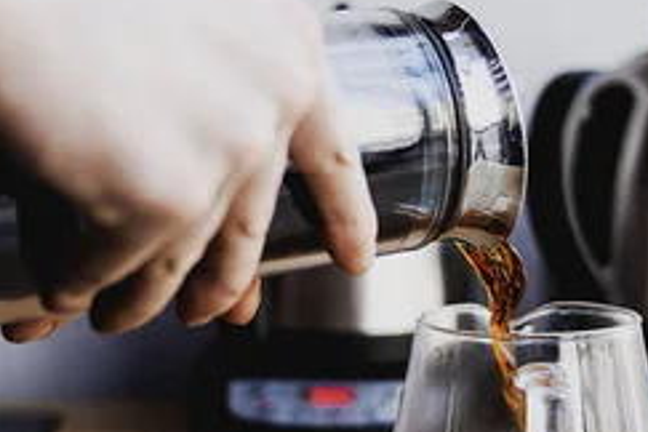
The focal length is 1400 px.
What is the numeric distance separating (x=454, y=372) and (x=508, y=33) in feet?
1.97

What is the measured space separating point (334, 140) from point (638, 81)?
50 cm

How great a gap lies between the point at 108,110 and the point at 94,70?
0.6 inches

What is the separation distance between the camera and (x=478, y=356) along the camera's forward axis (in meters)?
0.66

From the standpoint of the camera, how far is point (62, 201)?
540 millimetres

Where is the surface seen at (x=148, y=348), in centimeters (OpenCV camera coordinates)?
(-16, 12, 125)

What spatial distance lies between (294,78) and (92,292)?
12 cm

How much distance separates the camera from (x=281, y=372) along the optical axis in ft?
3.31

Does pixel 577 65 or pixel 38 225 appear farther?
pixel 577 65

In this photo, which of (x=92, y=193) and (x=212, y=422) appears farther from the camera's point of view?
(x=212, y=422)

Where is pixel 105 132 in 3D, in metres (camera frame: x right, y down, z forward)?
(-0.07, -0.03, 0.48)

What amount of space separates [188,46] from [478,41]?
0.65ft

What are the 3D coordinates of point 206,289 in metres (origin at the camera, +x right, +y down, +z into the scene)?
(-0.05, 0.03, 0.59)

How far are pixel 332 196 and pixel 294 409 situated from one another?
1.46ft

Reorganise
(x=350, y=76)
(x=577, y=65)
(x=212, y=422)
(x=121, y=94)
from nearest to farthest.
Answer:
(x=121, y=94), (x=350, y=76), (x=212, y=422), (x=577, y=65)

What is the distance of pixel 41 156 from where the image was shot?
0.49m

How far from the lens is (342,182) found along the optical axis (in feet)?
1.88

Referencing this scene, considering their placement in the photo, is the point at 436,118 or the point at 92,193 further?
the point at 436,118

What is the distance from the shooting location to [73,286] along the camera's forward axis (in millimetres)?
548

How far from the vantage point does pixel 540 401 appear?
2.09 feet

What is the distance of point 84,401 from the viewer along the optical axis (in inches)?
49.1

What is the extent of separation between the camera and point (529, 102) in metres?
1.21

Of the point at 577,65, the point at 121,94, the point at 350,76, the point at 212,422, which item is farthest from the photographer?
the point at 577,65
